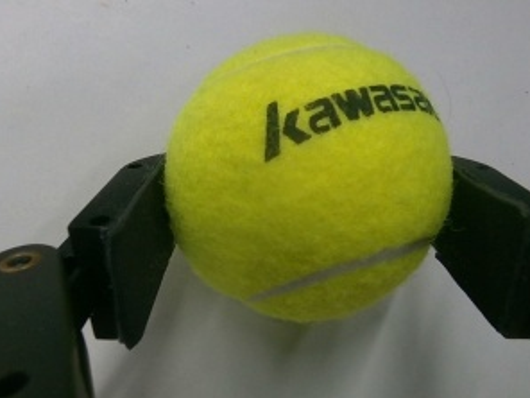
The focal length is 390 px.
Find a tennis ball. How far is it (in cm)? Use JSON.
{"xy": [307, 174], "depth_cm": 6.7}
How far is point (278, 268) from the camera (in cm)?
7.1
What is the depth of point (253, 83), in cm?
7.3
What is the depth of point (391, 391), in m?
0.109
